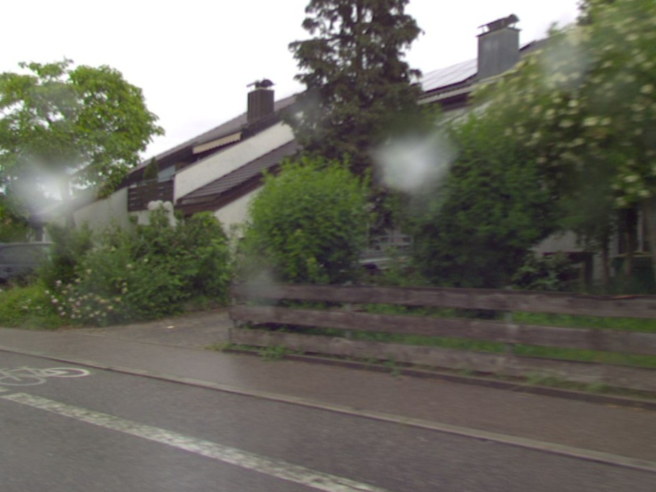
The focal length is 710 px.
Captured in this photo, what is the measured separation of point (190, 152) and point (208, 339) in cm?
1918

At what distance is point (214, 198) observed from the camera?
799 inches

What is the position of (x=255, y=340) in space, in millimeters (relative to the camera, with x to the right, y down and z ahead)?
(-914, 1161, 8934)

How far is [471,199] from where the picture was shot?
8.00 metres

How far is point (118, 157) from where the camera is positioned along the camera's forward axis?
2126 centimetres

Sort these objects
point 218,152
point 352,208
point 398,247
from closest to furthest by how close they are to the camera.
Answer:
point 352,208
point 398,247
point 218,152

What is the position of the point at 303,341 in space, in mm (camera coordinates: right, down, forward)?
(-298, 1100, 8416)

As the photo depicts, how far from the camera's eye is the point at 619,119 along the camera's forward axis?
7917 mm

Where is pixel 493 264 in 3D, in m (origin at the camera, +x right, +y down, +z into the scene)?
(2.00, 0.22, 8.53)

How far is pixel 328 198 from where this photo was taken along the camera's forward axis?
907cm

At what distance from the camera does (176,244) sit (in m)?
13.6

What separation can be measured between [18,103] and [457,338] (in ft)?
69.0

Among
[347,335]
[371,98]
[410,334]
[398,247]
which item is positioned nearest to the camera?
[410,334]

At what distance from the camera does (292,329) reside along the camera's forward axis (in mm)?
8812

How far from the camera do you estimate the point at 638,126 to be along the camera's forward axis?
25.4 ft

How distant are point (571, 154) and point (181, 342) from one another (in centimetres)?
569

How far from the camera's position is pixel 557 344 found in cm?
703

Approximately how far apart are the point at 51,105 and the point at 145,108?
10.7 ft

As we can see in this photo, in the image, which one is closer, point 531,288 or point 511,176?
point 531,288

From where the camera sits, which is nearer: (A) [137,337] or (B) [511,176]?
(B) [511,176]

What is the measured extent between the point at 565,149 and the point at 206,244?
7935 mm

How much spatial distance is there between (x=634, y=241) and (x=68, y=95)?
16.7m

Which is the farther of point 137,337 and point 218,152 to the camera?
point 218,152
